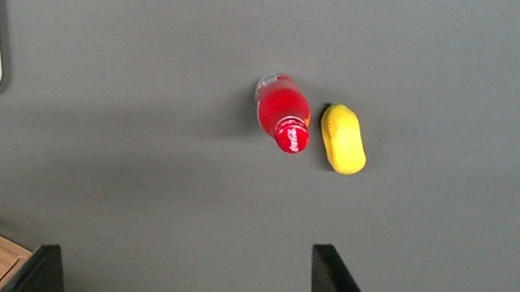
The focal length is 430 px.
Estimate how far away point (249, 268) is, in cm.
58.4
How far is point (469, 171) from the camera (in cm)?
53.7
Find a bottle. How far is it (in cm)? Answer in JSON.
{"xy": [283, 106], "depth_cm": 39.1}
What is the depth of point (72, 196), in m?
0.572
